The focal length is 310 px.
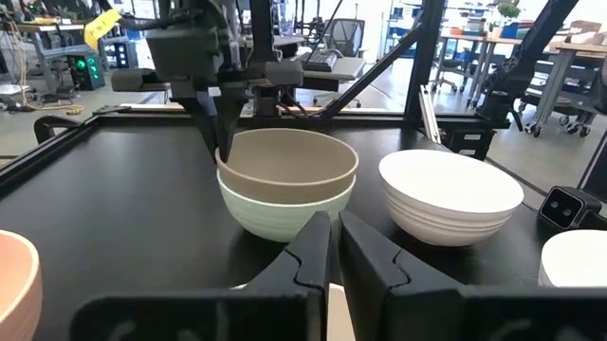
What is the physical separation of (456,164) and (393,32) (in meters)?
4.694

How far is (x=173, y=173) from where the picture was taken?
486mm

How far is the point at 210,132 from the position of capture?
12.32 inches

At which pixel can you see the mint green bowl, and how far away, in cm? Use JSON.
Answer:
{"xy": [275, 210], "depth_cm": 28.1}

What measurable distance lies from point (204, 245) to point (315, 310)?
327 millimetres

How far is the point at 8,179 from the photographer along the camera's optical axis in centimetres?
43.4

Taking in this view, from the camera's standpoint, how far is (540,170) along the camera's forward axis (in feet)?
9.002

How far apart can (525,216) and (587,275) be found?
0.189m

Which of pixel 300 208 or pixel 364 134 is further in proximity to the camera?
pixel 364 134

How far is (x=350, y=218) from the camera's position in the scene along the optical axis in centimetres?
9.8

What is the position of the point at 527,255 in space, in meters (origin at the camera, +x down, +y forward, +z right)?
(0.093, 0.347, 0.253)

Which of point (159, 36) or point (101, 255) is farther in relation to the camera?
point (101, 255)

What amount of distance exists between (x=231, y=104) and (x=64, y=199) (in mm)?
290

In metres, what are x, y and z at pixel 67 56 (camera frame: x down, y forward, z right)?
(-1.682, 4.352, -3.413)

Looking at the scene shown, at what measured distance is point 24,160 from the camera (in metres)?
0.468

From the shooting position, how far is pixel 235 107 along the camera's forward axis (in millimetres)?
306

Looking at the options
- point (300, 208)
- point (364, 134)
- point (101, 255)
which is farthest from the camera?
point (364, 134)

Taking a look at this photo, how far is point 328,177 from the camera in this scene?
1.226 ft
